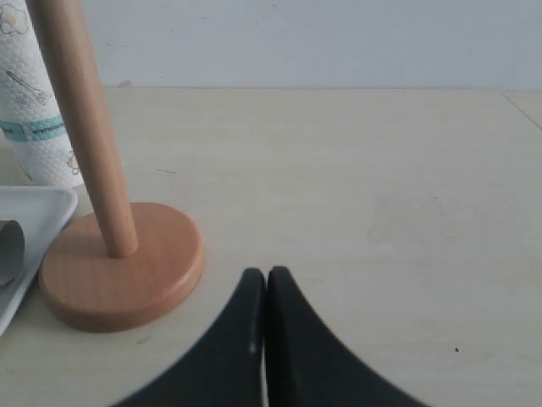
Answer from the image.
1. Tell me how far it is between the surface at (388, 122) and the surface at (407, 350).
Straight line: 348 millimetres.
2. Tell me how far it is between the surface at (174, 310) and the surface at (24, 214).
Straight line: 200 millimetres.
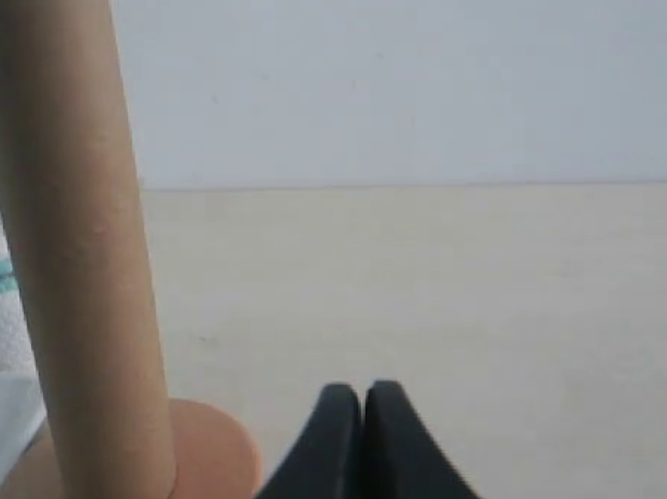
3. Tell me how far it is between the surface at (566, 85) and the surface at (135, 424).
Straight line: 469 millimetres.
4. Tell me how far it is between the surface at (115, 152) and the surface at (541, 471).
Straight line: 260 millimetres.
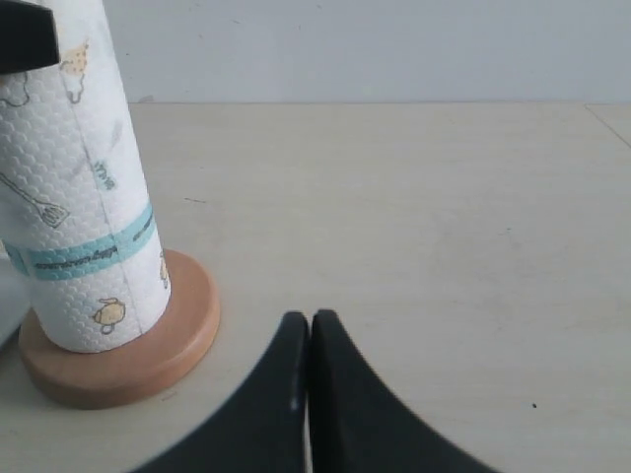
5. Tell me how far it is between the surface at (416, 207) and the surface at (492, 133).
Straight line: 190 millimetres.
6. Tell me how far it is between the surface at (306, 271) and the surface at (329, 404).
Straight line: 310 millimetres.
